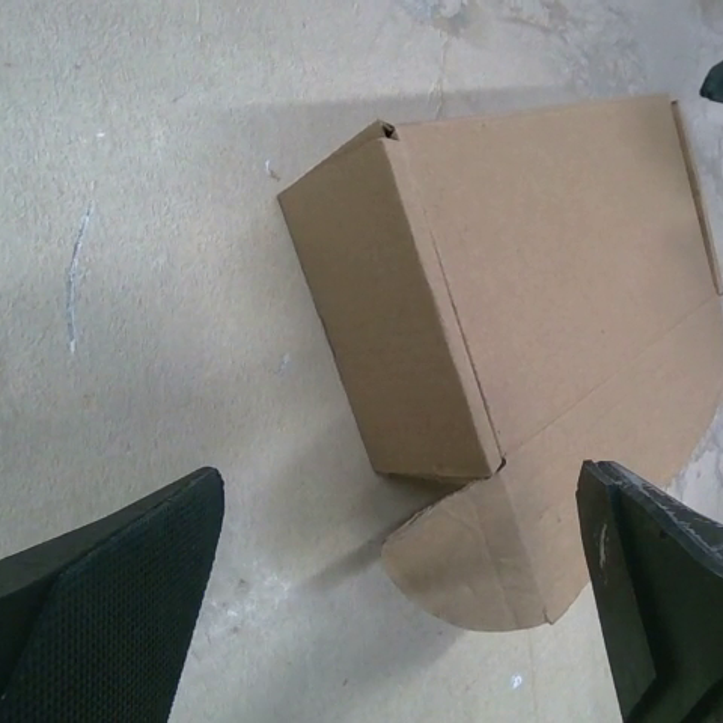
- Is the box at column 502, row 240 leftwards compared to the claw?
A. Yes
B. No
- B
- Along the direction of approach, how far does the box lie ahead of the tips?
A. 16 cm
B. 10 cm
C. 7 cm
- C
